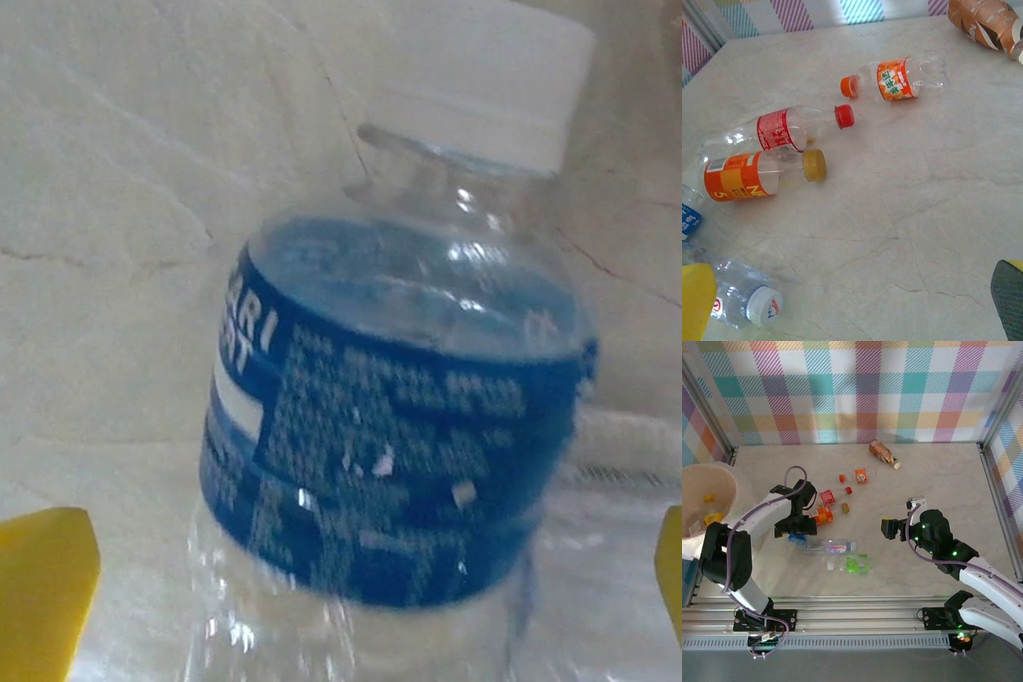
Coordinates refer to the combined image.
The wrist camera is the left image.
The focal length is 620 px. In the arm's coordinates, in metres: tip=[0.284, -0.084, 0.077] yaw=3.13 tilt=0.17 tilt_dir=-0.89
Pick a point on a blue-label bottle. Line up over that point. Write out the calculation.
Blue-label bottle: pixel (397, 447)
Going straight down, the gripper lands at: (376, 540)
Offset right in the picture ~ 0.003 m
Offset up in the picture ~ 0.019 m
Picture right, in the arm's axes = (cos(yaw), sin(yaw)) = (cos(3.13), sin(3.13)) = (-1.000, 0.012)
Picture up, in the arm's axes = (-sin(yaw), cos(yaw)) = (-0.012, -1.000)
Move = offset right * picture right + offset up * picture up = 0.003 * (-1.000, 0.012) + 0.019 * (-0.012, -1.000) = (-0.003, -0.019) m
Target = tip + move = (0.284, -0.084) + (-0.003, -0.019) = (0.281, -0.103) m
Distance to move = sqrt((-0.003)**2 + (-0.019)**2) = 0.019 m
Already lined up (within 0.02 m)? 0.019 < 0.02, so yes
